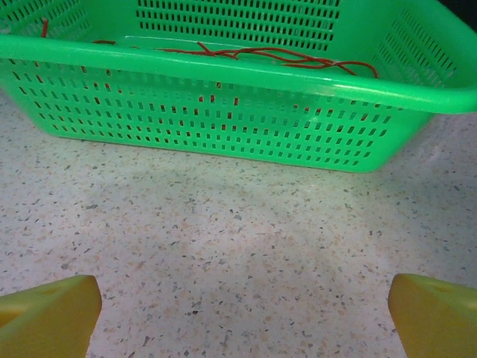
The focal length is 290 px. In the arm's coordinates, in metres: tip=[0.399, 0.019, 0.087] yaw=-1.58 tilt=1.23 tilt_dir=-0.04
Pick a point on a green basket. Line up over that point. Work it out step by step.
Green basket: at (250, 107)
Spot straight below the gripper: (229, 353)
Gap right in the picture ≈ 0.006 m
Gap up in the picture ≈ 0.120 m
Picture right, in the arm's axes = (cos(yaw), sin(yaw)) = (cos(-1.58), sin(-1.58)) = (-0.009, -1.000)
Picture up, in the arm's axes = (-sin(yaw), cos(yaw)) = (1.000, -0.009)
Move = gap right × picture right + gap up × picture up = 0.006 × (-0.009, -1.000) + 0.120 × (1.000, -0.009) = (0.120, -0.007) m
Target = tip + move = (0.399, 0.019) + (0.120, -0.007) = (0.519, 0.012) m
Distance to move = √(0.120² + (-0.007)²) = 0.120 m
Lined up before moving (within 0.02 m)? 0.120 ≥ 0.02, so no
